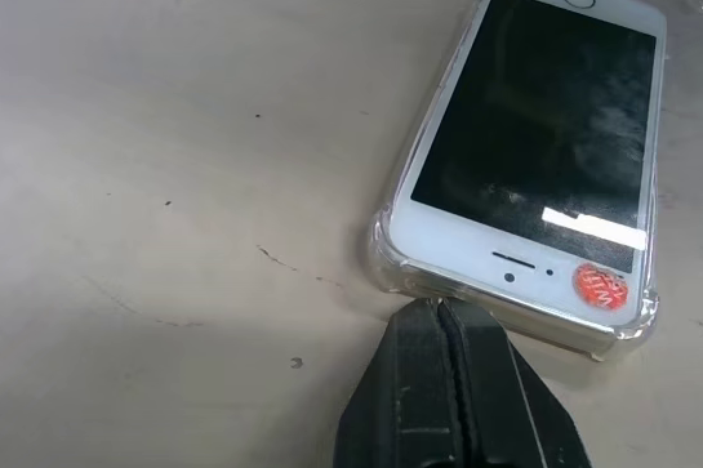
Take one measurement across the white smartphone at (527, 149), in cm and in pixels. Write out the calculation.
True size ≈ 5.8 cm
Endpoints: (423, 115), (655, 193)
Size in the image = √((655 − 423)² + (193 − 115)²) = 245 px
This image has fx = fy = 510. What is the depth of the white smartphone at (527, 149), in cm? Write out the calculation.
Distance = focal length × true size ÷ size in the image = 510 × 5.8 ÷ 245 = 12.1 cm
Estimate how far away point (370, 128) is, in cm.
12.9
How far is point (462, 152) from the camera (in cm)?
11.7
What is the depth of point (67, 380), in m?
0.09
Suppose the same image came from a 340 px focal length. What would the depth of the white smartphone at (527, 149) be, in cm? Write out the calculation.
Distance = focal length × true size ÷ size in the image = 340 × 5.8 ÷ 245 = 8.0 cm
